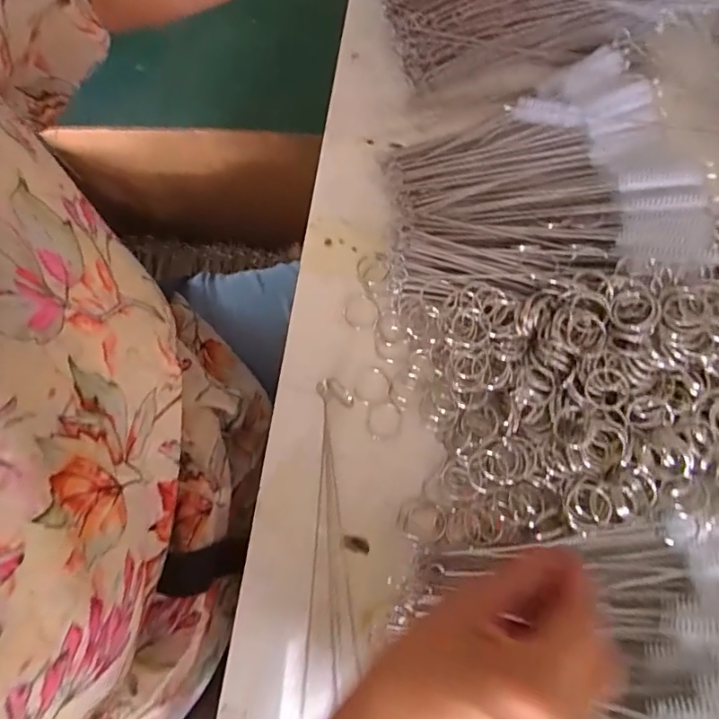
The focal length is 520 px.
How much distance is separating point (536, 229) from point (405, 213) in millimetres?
92

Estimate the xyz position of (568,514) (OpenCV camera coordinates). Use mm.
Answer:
(124, 90, 317)

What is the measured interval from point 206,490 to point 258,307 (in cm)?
17.8

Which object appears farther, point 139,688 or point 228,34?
point 228,34

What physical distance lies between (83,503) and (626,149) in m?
0.398

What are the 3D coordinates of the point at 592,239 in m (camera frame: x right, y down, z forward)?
(0.153, -0.080, 0.333)

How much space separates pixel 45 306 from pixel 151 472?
92 millimetres

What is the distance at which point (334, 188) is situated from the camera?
38.8cm

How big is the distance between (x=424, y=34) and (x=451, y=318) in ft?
0.742

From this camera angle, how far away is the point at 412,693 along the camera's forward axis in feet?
0.721

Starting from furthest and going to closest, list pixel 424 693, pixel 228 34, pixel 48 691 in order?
1. pixel 228 34
2. pixel 424 693
3. pixel 48 691

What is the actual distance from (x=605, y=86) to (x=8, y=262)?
1.309 feet

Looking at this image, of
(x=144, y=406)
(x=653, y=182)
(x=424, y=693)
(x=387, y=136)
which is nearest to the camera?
(x=424, y=693)

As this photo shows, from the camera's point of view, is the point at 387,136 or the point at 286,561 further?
the point at 387,136

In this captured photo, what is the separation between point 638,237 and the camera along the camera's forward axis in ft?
1.064

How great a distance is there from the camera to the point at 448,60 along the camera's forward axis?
1.278 feet

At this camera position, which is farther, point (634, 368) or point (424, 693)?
point (634, 368)

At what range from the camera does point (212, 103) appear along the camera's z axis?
1.340 meters

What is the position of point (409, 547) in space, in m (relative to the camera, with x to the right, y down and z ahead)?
(0.032, 0.115, 0.335)

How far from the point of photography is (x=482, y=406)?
0.340 meters

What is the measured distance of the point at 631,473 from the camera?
31.5 cm

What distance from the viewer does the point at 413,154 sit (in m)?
0.387

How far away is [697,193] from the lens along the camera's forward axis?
12.90 inches
